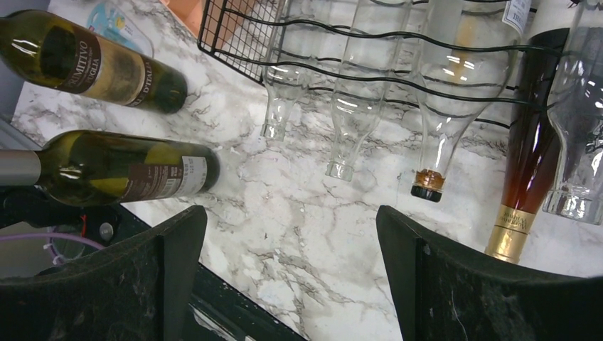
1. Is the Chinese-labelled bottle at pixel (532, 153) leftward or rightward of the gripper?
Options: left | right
right
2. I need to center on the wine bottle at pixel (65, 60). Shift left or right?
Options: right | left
left
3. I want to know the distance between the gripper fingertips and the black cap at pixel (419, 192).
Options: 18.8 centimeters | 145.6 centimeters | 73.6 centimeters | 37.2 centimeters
18.8 centimeters
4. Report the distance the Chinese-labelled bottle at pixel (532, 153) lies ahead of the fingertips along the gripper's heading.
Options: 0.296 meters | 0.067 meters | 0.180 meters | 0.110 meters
0.110 meters
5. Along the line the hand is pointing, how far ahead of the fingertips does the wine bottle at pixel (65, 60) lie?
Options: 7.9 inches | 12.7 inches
7.9 inches
